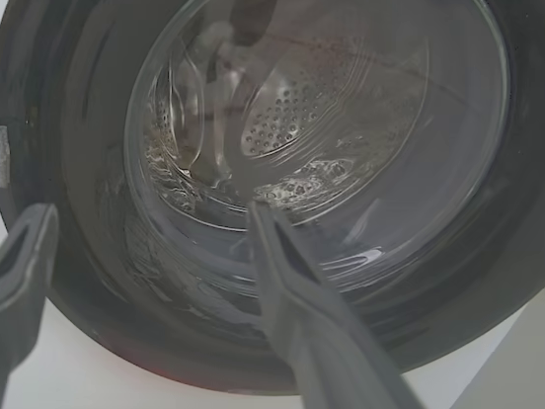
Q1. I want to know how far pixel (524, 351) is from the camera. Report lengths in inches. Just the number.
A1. 44.8

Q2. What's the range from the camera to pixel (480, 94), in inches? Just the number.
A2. 16.7

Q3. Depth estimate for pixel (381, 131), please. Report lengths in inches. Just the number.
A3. 18.5

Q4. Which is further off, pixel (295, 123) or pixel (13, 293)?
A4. pixel (295, 123)

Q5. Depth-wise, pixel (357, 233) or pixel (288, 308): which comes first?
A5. pixel (288, 308)

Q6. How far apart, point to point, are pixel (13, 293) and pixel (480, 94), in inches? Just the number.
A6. 16.5

